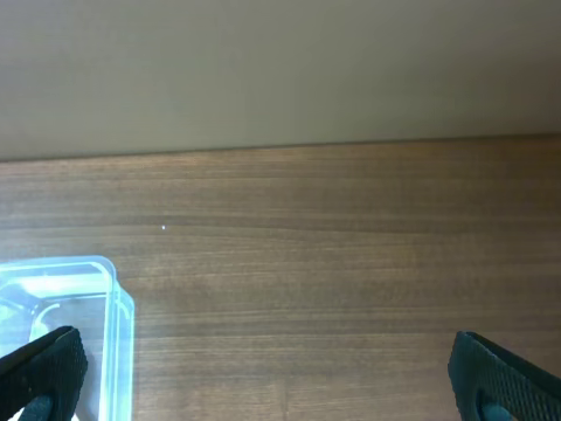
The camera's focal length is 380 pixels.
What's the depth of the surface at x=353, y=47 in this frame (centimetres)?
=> About 37.1 cm
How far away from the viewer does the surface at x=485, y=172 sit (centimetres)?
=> About 52.1 cm
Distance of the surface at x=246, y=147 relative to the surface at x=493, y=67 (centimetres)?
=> About 30.2 cm
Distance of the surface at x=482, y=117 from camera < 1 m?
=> Yep
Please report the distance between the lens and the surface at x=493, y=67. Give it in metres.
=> About 0.417 m
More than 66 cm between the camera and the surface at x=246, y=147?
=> Nope
